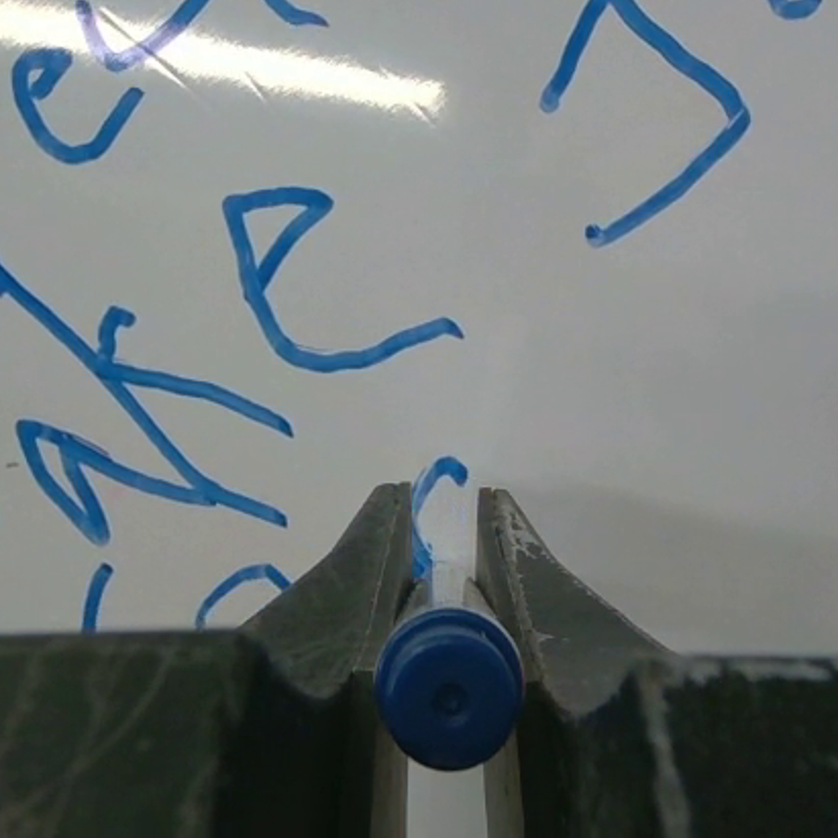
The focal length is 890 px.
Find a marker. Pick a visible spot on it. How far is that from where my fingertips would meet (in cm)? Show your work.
Where the fingertips would meet: pixel (449, 518), depth ≈ 14.8 cm
Marker: pixel (447, 675), depth ≈ 7.5 cm
Forward = object depth − fingertip depth = 7.5 − 14.8 = -7.3 cm
Right of the fingertips ≈ 0.1 cm
Down from the fingertips ≈ 0.1 cm
Distance = √(forward² + right² + down²) = √((-7.3)² + 0.1² + 0.1²) = 7.3 cm
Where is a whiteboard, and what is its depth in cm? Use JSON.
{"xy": [808, 262], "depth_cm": 17.0}
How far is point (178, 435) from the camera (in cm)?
18.7
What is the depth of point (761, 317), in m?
0.17
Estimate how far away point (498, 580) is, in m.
0.10
